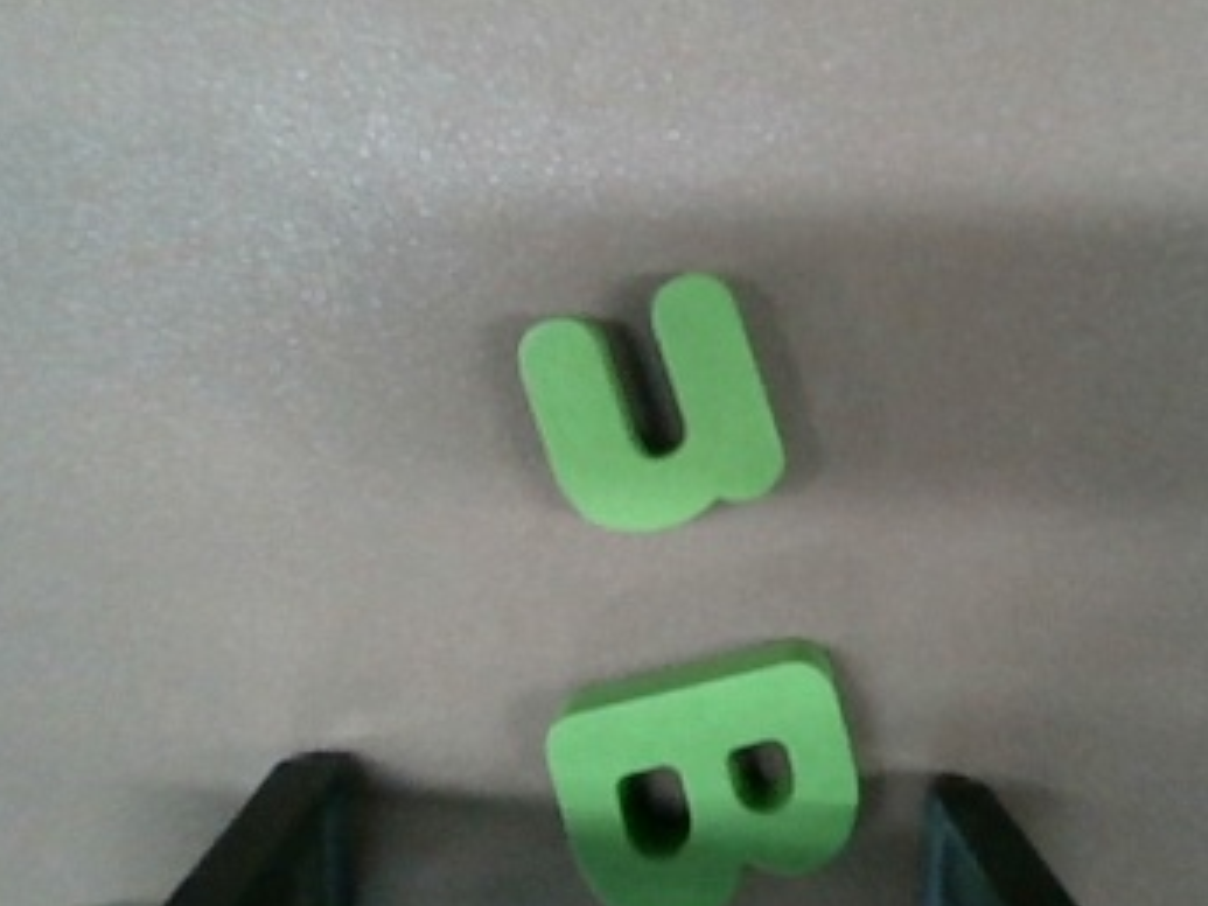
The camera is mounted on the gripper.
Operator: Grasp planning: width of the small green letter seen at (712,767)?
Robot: 3.2 centimeters
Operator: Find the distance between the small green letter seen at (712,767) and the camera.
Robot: 14.3 centimeters
